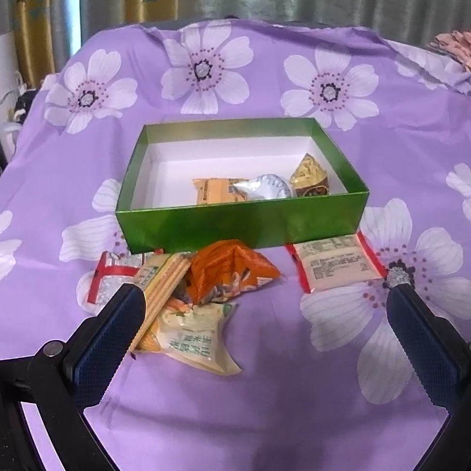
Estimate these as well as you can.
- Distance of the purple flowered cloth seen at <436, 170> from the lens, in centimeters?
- Roughly 47.9 centimeters
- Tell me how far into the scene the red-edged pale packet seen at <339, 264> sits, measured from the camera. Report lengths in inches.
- Roughly 11.7 inches
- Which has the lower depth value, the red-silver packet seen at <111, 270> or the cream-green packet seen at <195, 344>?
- The cream-green packet
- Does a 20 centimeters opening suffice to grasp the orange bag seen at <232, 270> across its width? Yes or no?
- Yes
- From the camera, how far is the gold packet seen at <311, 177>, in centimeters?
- Roughly 36.4 centimeters
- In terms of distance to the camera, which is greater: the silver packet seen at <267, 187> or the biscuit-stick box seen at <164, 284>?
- The silver packet
